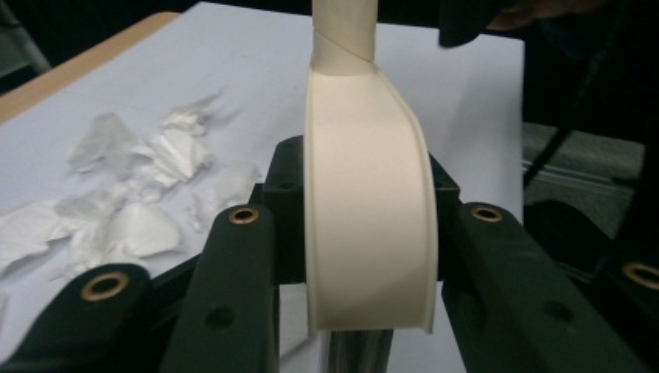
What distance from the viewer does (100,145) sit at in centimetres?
31.0

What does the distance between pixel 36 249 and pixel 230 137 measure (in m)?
0.17

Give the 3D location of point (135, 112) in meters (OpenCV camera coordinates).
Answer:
(-0.206, -0.079, 0.356)

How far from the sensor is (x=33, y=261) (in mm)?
234

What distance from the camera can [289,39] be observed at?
47.0cm

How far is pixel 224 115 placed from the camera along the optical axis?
0.35 meters

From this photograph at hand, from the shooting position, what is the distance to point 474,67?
405 mm

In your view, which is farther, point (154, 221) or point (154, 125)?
point (154, 125)

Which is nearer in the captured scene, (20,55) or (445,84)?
(445,84)

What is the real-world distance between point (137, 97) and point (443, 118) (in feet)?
1.09

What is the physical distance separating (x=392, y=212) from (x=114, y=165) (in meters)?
0.31

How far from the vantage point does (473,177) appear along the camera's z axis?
0.28 meters

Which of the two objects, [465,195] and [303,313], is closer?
[303,313]

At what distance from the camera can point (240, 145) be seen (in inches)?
12.35

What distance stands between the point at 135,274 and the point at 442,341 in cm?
17.7

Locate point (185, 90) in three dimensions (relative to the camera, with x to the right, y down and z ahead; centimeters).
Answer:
(-16.4, -11.0, 38.3)

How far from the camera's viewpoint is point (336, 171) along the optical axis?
7.5 centimetres
